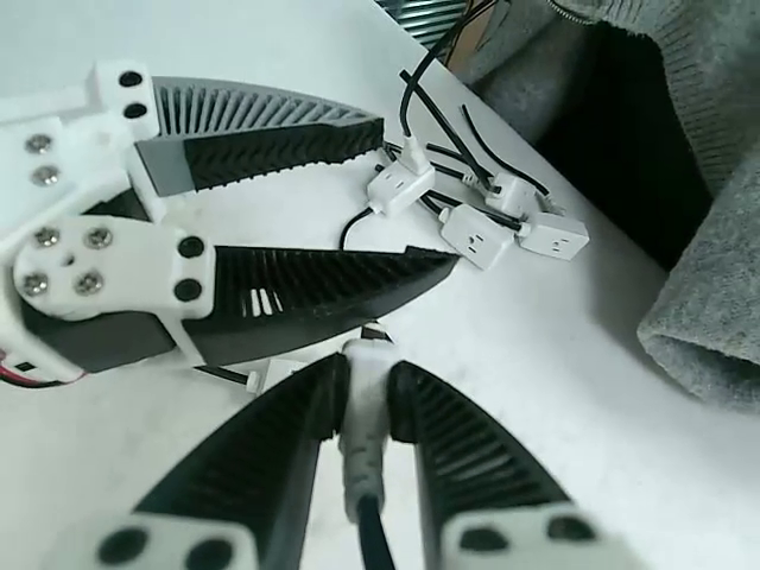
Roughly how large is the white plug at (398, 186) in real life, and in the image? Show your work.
Physical size ≈ 5.3 cm
Endpoints: (378, 212), (424, 156)
Size in pixels = √((424 − 378)² + (212 − 156)²) = 72 px
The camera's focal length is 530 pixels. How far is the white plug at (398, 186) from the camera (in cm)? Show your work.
Depth = focal length × physical size / size in pixels = 530 × 5.3 / 72 = 39.0 cm
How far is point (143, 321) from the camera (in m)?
0.11
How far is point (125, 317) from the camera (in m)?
0.11
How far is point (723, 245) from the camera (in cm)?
33.2
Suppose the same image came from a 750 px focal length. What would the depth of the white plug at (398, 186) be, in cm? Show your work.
Depth = focal length × physical size / size in pixels = 750 × 5.3 / 72 = 55.2 cm
